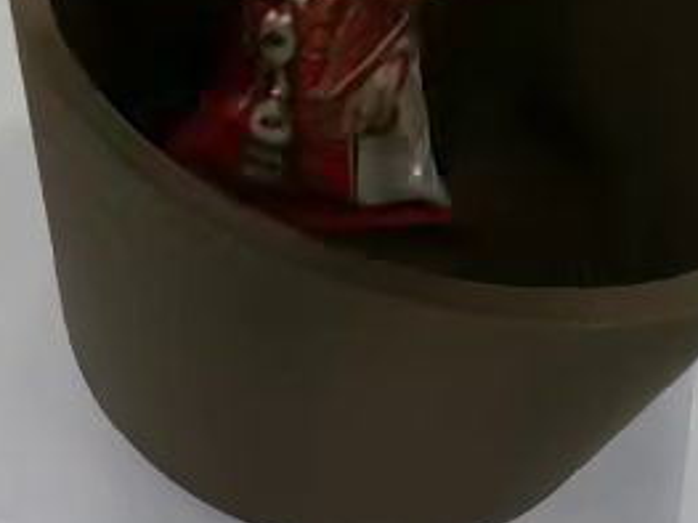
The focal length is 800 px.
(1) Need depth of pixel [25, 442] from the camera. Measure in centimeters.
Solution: about 19.0cm
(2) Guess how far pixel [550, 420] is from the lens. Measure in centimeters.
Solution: about 14.7cm
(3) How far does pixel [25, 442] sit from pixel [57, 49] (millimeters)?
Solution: about 104mm
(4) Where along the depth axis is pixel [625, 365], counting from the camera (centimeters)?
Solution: about 13.3cm
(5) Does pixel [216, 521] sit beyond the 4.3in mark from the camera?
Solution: yep
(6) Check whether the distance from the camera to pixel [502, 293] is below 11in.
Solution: yep
